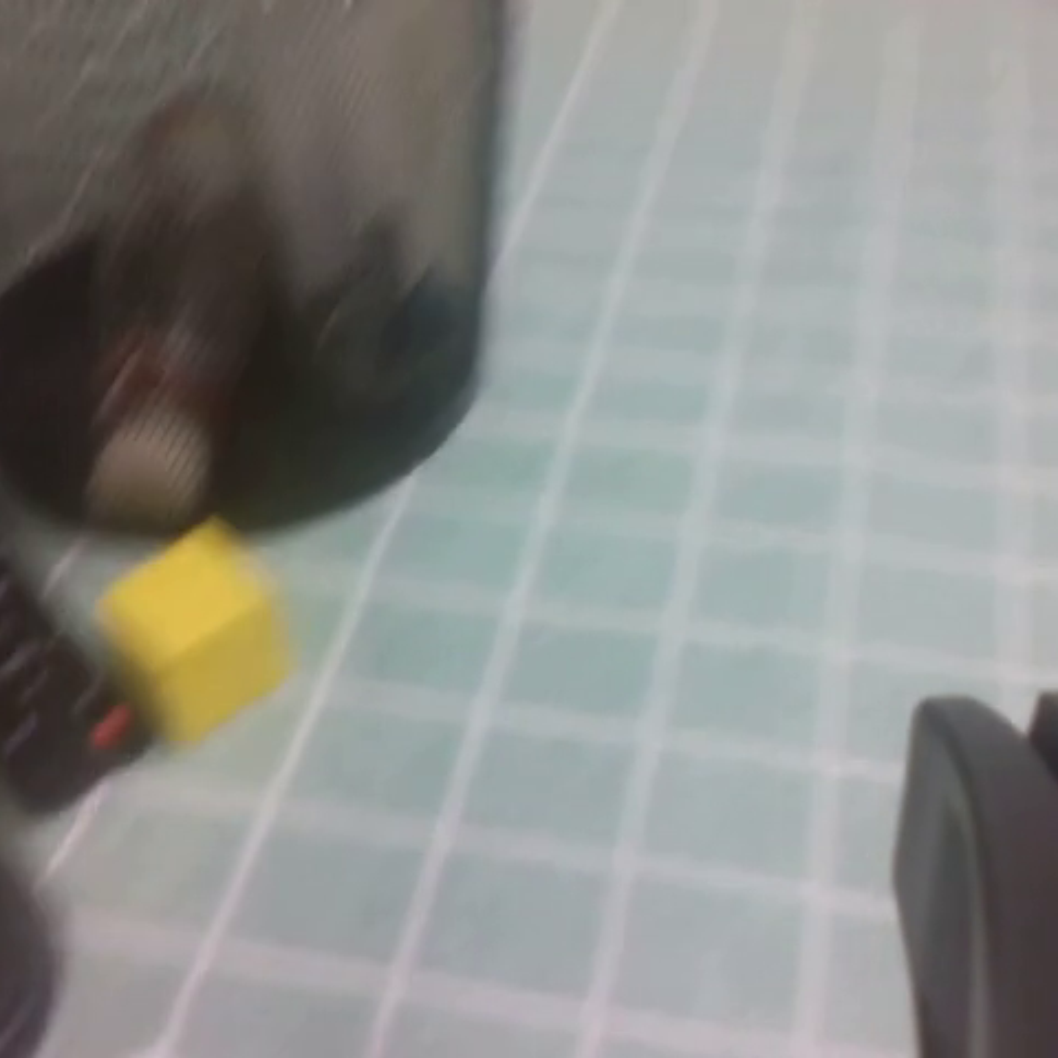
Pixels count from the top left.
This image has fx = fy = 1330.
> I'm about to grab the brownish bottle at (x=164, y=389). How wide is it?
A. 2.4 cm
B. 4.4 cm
B.
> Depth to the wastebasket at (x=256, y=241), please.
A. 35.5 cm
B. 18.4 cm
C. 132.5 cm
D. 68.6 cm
A.
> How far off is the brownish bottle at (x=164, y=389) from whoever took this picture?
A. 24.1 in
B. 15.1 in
B.
